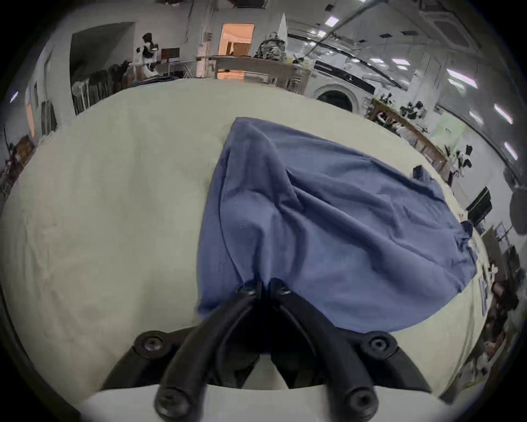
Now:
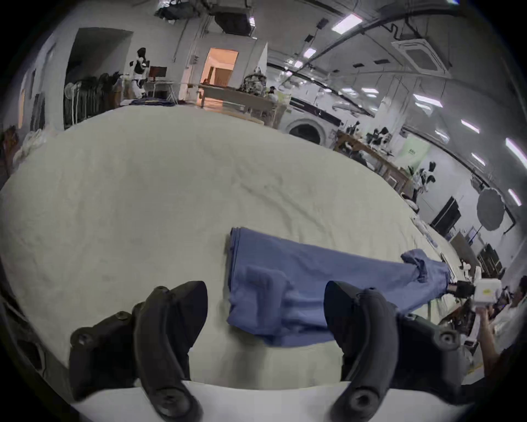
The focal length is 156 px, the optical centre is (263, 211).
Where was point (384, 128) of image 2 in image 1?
[419, 103]
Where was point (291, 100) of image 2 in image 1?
[316, 63]
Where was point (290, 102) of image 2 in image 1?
[315, 66]
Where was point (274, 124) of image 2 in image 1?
[300, 92]
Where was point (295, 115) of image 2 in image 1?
[321, 80]
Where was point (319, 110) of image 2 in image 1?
[349, 75]
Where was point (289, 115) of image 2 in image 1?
[316, 80]
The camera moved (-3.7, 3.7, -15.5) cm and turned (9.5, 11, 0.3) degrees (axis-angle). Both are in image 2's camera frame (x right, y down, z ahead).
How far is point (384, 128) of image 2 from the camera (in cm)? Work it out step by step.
In image 1: (419, 103)
Lens distortion: too large to triangulate
Depth ≈ 314.1 cm
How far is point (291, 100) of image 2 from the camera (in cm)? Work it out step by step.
In image 1: (316, 63)
Lens distortion: too large to triangulate
Depth ≈ 122.3 cm
